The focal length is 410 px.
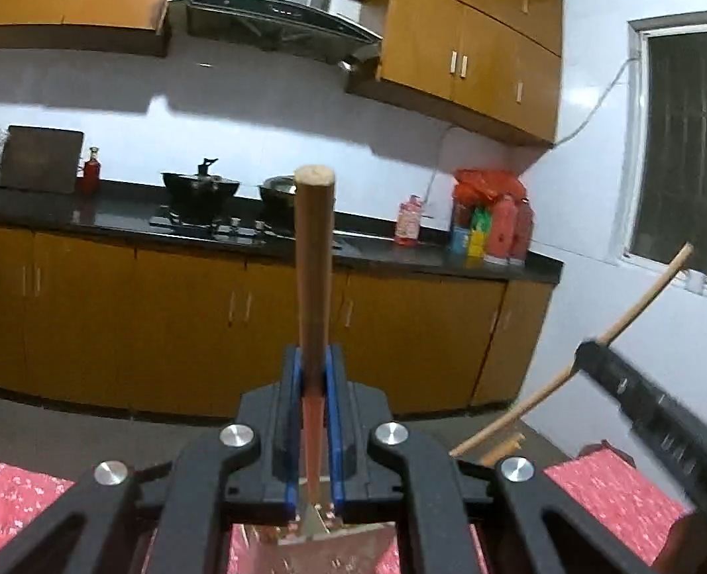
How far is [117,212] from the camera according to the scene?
133.9 centimetres

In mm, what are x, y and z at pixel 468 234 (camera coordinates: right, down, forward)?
(615, -271, 2107)

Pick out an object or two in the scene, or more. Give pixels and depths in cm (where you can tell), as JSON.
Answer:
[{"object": "wooden chopstick", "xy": [312, 261], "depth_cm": 8.2}, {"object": "kitchen counter", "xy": [114, 208]}, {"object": "perforated utensil holder", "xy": [314, 560], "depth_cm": 28.1}]

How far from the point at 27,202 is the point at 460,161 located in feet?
7.138

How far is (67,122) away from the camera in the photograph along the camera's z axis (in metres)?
1.400

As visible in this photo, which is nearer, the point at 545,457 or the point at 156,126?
the point at 156,126

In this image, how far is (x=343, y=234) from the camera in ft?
6.393

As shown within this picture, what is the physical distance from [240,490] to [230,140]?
187.8 centimetres

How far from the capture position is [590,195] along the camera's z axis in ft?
5.835

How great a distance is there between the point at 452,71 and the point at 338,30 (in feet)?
1.942

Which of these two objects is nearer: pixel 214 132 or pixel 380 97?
pixel 214 132

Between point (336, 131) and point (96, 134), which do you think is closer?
point (96, 134)

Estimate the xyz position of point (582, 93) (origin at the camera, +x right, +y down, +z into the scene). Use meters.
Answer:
(1.269, -1.002, 1.769)

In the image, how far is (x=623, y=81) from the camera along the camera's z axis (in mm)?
1515

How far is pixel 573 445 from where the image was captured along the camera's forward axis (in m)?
1.727

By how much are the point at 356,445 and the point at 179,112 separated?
1889 millimetres

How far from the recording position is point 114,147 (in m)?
1.527

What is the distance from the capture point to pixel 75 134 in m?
1.412
